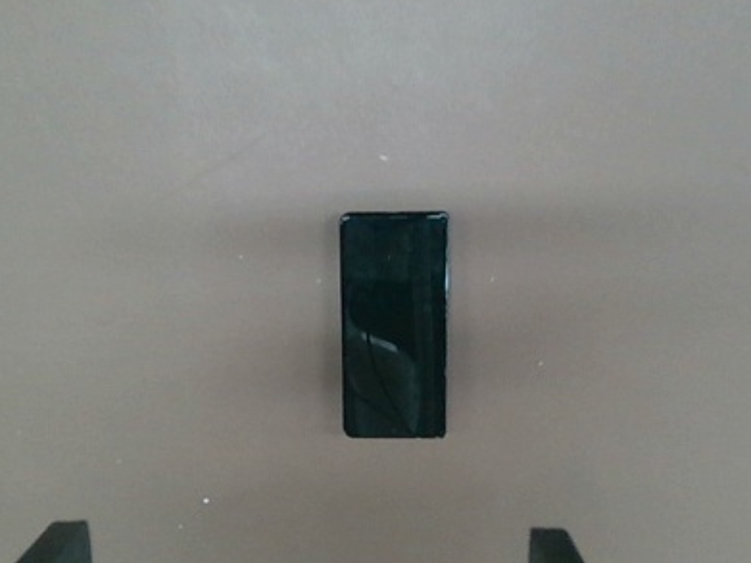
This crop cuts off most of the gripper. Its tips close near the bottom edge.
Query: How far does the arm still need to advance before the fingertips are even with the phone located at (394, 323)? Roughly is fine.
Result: It's 0.34 m.
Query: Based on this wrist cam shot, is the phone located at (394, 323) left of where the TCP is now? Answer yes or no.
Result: No
